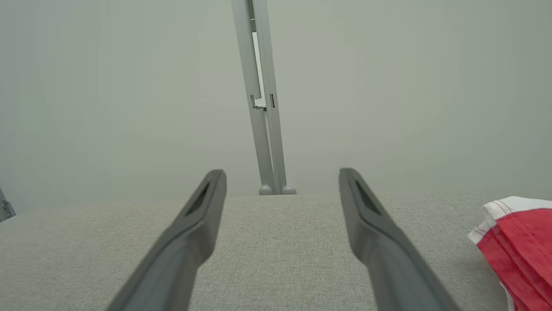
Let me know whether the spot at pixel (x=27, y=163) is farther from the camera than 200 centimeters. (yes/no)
No.
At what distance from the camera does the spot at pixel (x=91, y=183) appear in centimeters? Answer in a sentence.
The estimated depth of the spot at pixel (x=91, y=183) from the camera is 92.3 centimeters.
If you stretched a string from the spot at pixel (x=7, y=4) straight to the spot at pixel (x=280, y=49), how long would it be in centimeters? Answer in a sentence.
The real-world distance between the spot at pixel (x=7, y=4) and the spot at pixel (x=280, y=49) is approximately 77.7 centimeters.
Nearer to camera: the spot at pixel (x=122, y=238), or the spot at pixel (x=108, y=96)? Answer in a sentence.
Checking the spot at pixel (x=122, y=238) against the spot at pixel (x=108, y=96), the one with less depth is the spot at pixel (x=122, y=238).
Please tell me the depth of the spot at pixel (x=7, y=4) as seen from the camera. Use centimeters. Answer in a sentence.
The estimated depth of the spot at pixel (x=7, y=4) from the camera is 74.5 centimeters.
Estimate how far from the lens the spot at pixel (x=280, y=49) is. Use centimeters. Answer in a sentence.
Relative to the camera, the spot at pixel (x=280, y=49) sits at a depth of 68.4 centimeters.
